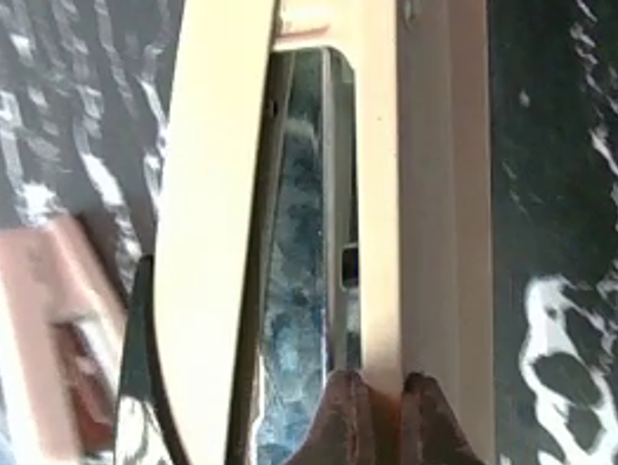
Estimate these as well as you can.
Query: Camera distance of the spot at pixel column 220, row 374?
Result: Approx. 15.5 centimeters
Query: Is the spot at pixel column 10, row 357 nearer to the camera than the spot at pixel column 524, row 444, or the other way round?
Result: The spot at pixel column 524, row 444
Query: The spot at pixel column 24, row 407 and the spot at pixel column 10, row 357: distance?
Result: Approx. 2.0 centimeters
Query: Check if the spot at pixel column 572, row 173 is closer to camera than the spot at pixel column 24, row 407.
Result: Yes
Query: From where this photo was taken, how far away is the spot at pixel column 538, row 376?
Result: Approx. 18.5 centimeters
